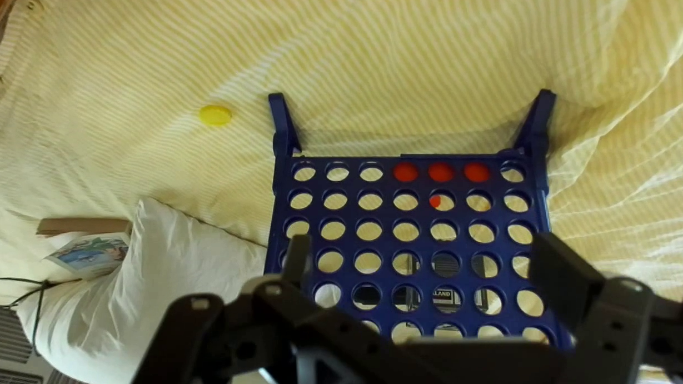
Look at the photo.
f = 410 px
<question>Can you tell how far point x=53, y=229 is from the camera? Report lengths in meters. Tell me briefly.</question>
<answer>The z-distance from the camera to point x=53, y=229 is 0.648 meters.</answer>
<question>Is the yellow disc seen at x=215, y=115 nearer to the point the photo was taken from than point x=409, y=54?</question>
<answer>Nope.</answer>
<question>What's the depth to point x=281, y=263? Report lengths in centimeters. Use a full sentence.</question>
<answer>Relative to the camera, point x=281, y=263 sits at a depth of 38.0 centimeters.</answer>
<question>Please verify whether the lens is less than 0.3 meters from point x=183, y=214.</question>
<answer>Nope.</answer>
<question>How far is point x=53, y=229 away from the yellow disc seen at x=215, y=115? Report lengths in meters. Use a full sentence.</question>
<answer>The direct distance between point x=53, y=229 and the yellow disc seen at x=215, y=115 works out to 0.414 meters.</answer>
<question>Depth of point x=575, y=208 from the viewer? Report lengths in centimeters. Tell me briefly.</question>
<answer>The camera is separated from point x=575, y=208 by 48.5 centimeters.</answer>
